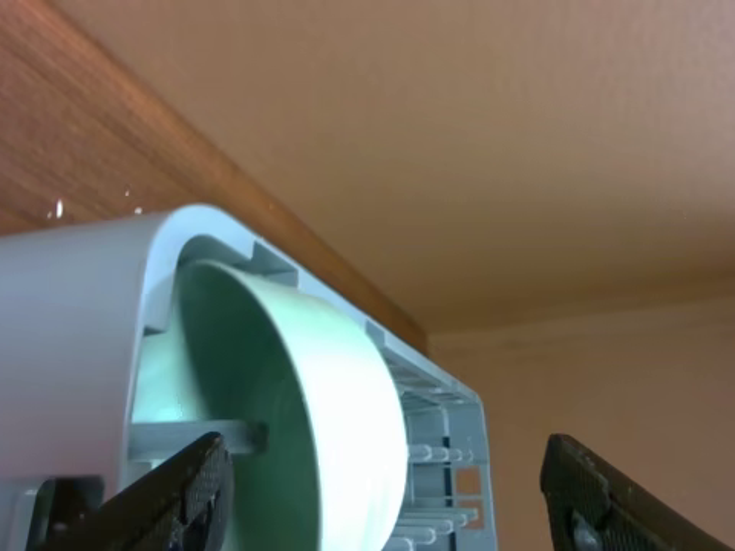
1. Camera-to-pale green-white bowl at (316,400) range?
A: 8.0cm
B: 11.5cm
B
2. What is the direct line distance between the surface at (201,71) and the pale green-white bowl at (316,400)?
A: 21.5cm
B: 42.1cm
A
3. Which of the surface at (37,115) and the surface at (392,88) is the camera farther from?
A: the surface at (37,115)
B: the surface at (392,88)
B
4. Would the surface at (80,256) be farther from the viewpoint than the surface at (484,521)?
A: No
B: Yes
A
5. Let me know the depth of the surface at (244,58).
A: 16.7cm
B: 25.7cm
B
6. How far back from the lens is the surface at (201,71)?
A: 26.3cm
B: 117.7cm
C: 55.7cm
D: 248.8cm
A
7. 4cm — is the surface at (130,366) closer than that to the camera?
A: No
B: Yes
A
